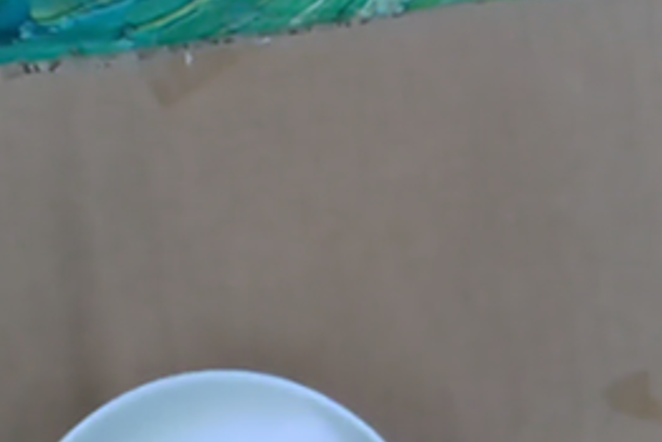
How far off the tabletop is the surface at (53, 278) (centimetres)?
It's 0.0 cm up.
